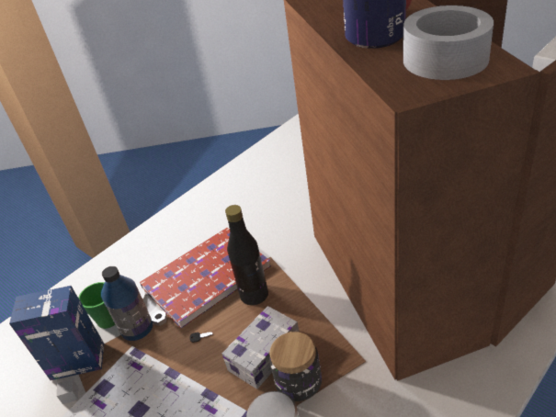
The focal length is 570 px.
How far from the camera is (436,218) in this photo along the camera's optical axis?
759 mm

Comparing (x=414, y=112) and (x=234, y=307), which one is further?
(x=234, y=307)

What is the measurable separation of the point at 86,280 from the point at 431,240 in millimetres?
823

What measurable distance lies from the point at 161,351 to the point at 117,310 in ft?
0.38

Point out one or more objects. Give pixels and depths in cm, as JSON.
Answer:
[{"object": "box", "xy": [58, 332], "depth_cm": 100.8}, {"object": "book", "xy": [195, 280], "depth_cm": 120.8}, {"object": "bottle", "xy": [125, 305], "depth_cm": 106.8}]

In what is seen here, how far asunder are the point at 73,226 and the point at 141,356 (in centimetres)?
168.1

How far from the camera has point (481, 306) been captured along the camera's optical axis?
91.9 cm

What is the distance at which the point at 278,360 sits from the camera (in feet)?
3.04

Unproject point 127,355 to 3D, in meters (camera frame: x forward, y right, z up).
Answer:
(1.106, -0.291, -0.284)

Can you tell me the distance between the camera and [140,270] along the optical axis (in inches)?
50.68

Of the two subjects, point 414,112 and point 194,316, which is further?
point 194,316

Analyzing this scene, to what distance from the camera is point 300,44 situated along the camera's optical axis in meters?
0.94

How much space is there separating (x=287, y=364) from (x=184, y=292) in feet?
1.14

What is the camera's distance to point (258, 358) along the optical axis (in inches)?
38.90

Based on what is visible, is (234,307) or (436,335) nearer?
(436,335)

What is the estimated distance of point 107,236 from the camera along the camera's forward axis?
267.0 centimetres

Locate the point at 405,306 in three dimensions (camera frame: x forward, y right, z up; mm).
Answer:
(855, 196, -150)

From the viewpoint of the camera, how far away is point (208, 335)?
1.11 metres
